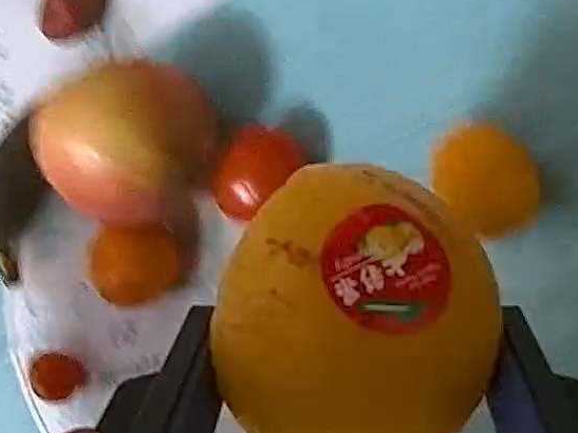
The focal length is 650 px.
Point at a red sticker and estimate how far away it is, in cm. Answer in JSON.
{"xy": [386, 271], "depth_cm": 9.2}
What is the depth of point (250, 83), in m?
0.25
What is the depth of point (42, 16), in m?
0.28
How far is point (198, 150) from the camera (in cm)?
22.1
